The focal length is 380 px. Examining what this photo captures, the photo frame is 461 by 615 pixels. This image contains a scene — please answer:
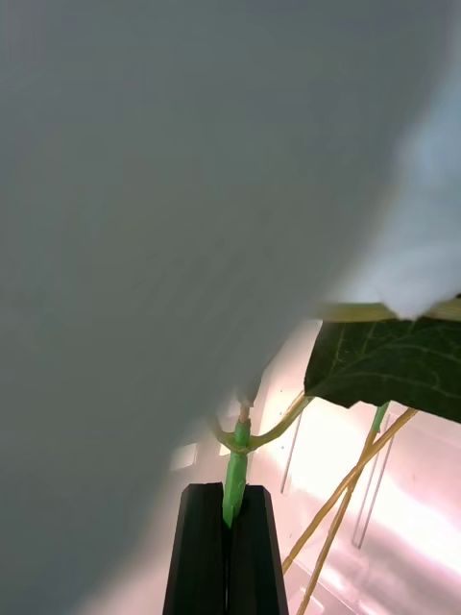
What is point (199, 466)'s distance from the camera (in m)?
0.21

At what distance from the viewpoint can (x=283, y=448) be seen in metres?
0.23

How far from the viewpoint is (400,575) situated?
0.592ft

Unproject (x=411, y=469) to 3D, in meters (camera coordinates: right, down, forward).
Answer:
(0.088, 0.078, 0.179)

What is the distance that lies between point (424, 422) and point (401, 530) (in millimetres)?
56

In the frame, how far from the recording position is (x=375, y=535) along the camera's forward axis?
0.19 m

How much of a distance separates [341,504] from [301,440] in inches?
1.54

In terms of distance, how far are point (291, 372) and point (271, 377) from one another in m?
0.01

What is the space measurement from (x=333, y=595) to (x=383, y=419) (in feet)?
0.33

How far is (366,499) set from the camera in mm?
194

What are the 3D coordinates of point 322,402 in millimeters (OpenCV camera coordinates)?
(53, 53, 213)

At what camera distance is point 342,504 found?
20.3 centimetres

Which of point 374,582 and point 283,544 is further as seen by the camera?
point 283,544

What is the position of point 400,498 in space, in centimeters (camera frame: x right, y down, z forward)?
(8.4, 9.3, 18.2)

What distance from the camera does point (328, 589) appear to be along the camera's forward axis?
202mm

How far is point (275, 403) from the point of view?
233 millimetres

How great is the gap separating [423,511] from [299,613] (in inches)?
3.37

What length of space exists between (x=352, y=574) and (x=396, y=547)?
0.104 feet

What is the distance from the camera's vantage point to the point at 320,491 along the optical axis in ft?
0.69
